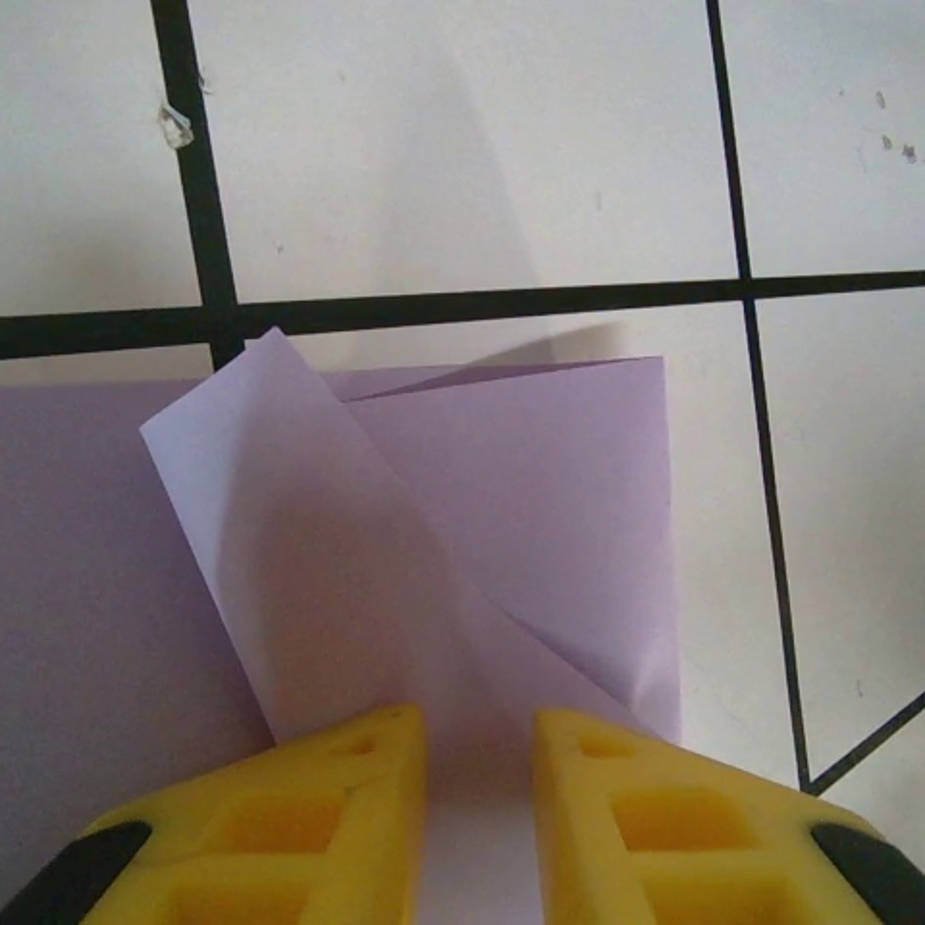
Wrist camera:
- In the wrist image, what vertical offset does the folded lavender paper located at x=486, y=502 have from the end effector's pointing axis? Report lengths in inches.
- up 1.0 inches
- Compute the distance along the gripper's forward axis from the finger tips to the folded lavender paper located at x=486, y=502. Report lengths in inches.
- 0.7 inches
